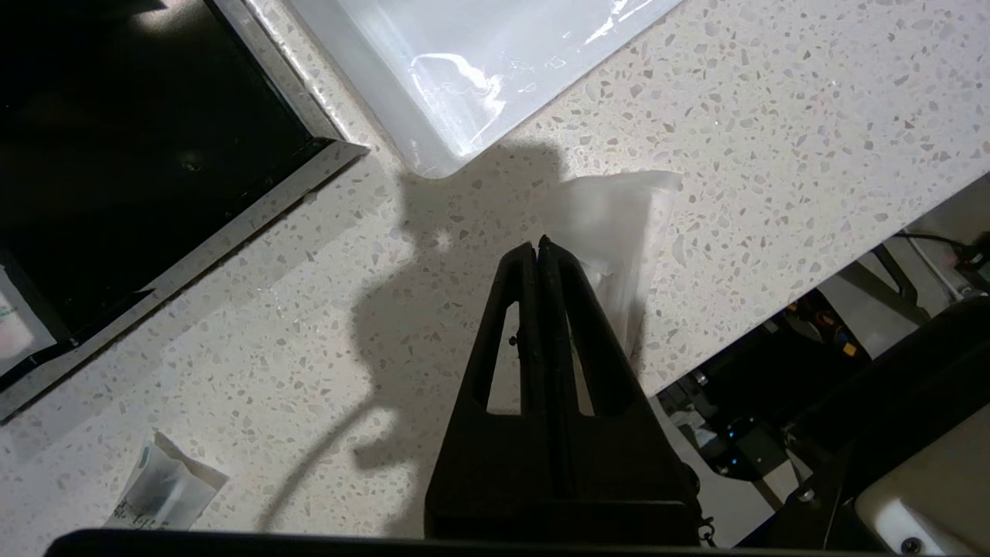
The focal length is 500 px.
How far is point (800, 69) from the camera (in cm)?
19.6
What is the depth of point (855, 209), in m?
0.204
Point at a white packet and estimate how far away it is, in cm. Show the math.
Pixel: (173, 484)
Endpoints: (129, 477), (194, 520)
Size in pixels = sqrt((194 - 129)**2 + (520 - 477)**2) = 78 px
True size ~ 3.3 cm
Distance from the camera = focal length * true size / size in pixels = 500 * 3.3 / 78 = 21.2 cm
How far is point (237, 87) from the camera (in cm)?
19.8
